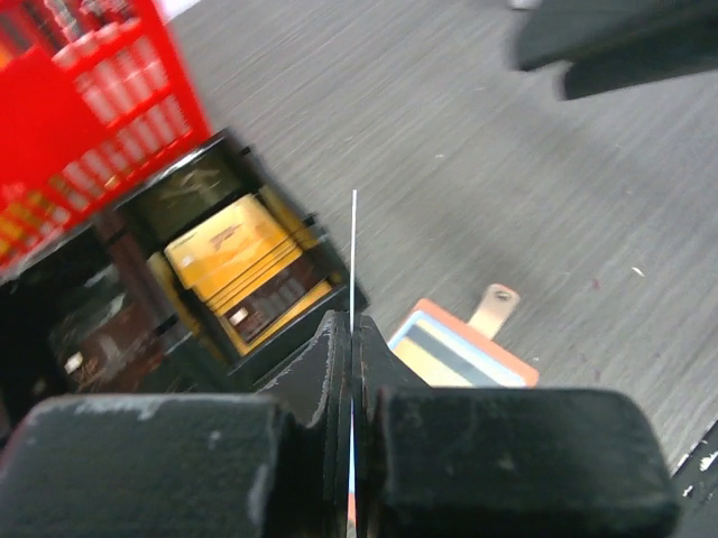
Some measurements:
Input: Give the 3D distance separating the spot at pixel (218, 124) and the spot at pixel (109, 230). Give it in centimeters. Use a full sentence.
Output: A straight line from the spot at pixel (218, 124) to the spot at pixel (109, 230) would be 19.4 centimeters long.
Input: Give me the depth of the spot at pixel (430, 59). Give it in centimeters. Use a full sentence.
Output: The range from the camera to the spot at pixel (430, 59) is 47.0 centimeters.
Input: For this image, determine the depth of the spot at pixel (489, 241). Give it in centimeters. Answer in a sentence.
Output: The distance from the camera to the spot at pixel (489, 241) comes out to 36.8 centimeters.
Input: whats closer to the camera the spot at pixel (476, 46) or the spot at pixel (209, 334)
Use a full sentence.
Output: In the comparison between the spot at pixel (476, 46) and the spot at pixel (209, 334), the closer to the camera is the spot at pixel (209, 334).
